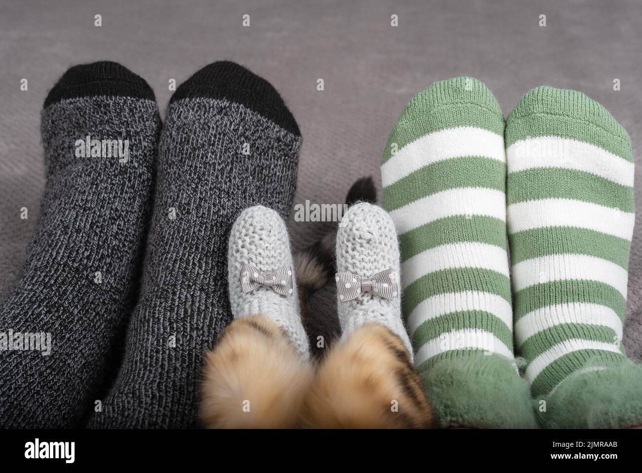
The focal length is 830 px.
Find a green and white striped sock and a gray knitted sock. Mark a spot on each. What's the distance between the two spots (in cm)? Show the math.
Green and white striped sock: at (456, 252), depth ~ 63.0 cm
Gray knitted sock: at (192, 236), depth ~ 60.8 cm
Gap in the image plane ~ 19.8 cm
Depth gap = 63.0 - 60.8 = 2.2 cm
Distance = sqrt(gap in the image plane**2 + depth gap**2) = sqrt(19.8**2 + 2.2**2) = 19.9 cm
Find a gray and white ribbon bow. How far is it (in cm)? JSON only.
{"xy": [366, 285], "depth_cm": 56.8}
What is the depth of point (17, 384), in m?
0.522
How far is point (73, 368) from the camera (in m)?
0.556
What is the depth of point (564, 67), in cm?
89.0
